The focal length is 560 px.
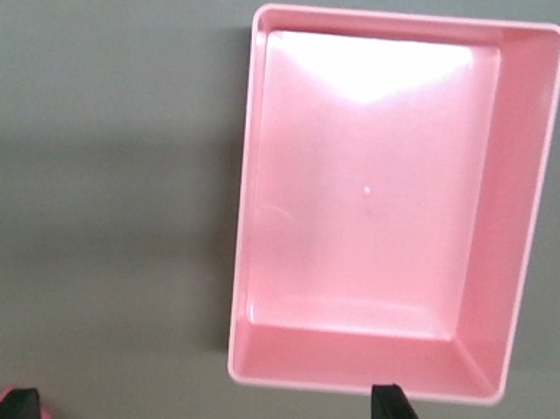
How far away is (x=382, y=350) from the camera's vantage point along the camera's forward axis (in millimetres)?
568

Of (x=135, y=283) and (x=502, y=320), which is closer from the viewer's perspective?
(x=502, y=320)

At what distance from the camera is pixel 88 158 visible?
0.547 metres

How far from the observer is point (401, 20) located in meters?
0.437

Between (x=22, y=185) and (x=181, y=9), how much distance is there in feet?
0.786

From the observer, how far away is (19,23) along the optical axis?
1.687 feet

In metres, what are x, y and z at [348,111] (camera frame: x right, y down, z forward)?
(0.064, -0.094, 0.539)

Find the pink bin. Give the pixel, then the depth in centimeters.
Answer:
[531,201], 47.1 centimeters

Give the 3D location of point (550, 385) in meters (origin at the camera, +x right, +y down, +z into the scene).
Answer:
(0.285, 0.186, 0.615)

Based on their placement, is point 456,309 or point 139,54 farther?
point 456,309

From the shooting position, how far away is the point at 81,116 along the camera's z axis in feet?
1.762

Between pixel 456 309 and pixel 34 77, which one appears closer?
pixel 34 77

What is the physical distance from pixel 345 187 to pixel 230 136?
12.3cm

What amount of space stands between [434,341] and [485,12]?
1.076 ft

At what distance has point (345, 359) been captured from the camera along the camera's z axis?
0.547 meters

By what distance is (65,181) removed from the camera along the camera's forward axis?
55.3 centimetres

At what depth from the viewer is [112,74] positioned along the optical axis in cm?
52.8

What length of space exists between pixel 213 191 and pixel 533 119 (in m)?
0.294
